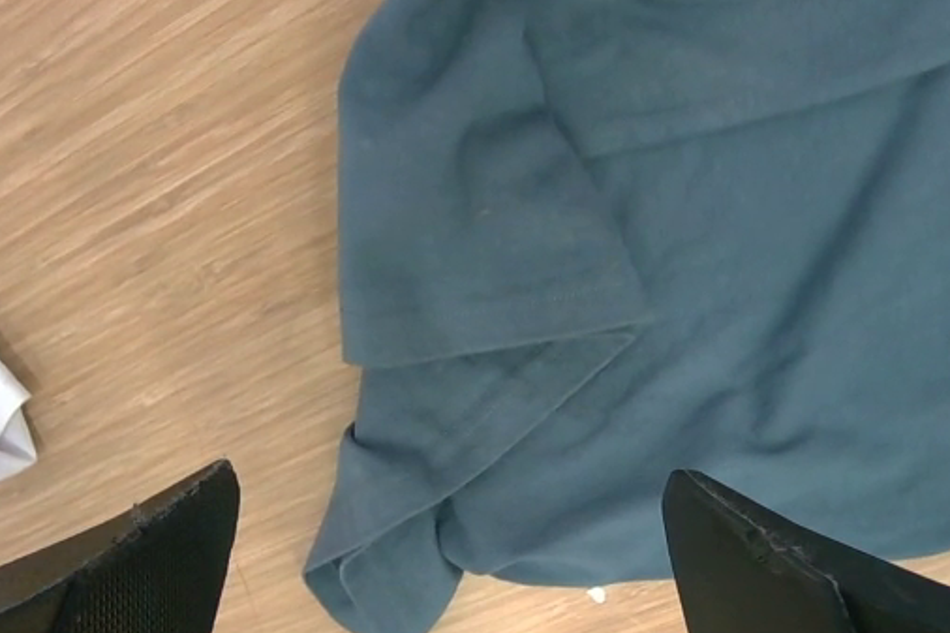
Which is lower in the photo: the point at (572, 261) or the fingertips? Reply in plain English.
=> In the photo, the fingertips appear lower than the point at (572, 261).
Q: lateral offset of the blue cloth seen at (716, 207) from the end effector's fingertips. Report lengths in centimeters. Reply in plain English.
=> For the blue cloth seen at (716, 207): 9.5 centimeters to the right.
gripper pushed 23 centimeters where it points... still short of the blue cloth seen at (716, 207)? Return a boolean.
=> false
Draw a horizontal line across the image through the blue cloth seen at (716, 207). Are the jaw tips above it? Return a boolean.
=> False.
